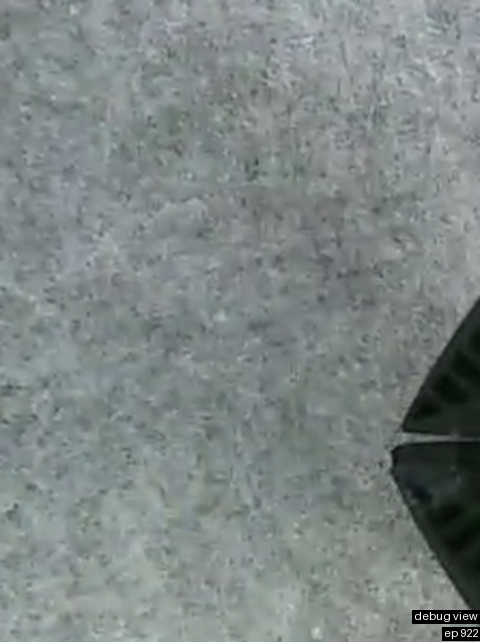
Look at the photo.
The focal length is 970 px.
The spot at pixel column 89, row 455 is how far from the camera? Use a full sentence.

The range from the camera to the spot at pixel column 89, row 455 is 19.4 cm.

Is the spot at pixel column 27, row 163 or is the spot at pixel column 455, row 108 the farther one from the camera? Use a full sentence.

Between the spot at pixel column 27, row 163 and the spot at pixel column 455, row 108, the object deeper in the scene is the spot at pixel column 455, row 108.

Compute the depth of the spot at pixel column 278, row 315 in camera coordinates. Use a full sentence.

From the lens, the spot at pixel column 278, row 315 is about 21.2 cm away.

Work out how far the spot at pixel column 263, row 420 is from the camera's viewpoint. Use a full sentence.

The camera sees the spot at pixel column 263, row 420 at a depth of 20.8 cm.

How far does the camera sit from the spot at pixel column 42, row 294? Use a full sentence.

The photo places the spot at pixel column 42, row 294 at a depth of 19.2 cm.

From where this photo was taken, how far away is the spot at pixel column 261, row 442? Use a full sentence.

The camera depth at the spot at pixel column 261, row 442 is 20.7 cm.

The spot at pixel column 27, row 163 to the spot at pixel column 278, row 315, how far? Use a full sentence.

The real-world distance between the spot at pixel column 27, row 163 and the spot at pixel column 278, row 315 is approximately 6.1 cm.

